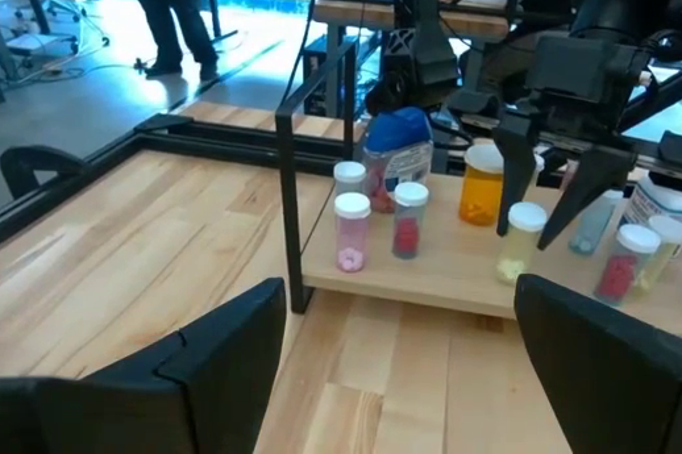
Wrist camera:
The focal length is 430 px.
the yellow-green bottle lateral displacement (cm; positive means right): 10.9
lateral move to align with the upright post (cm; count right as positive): -6.0
